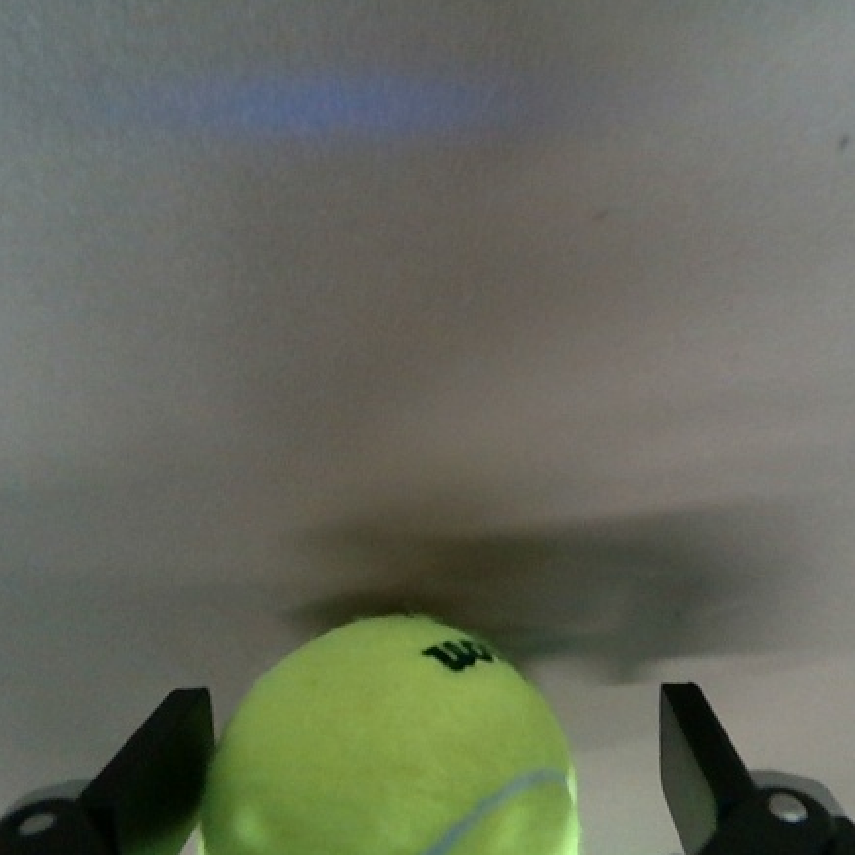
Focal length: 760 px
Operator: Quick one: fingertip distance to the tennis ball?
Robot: Something like 52mm.
